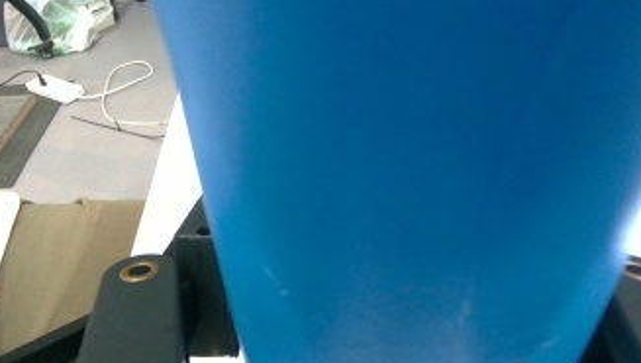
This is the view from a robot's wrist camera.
The actual distance between the spot at pixel [20, 181] and the spot at pixel [24, 324] is close to 121.3cm.
The camera is separated from the spot at pixel [85, 26] by 190.4cm.
Measured from the camera, the spot at pixel [20, 181] is 126.0cm away.
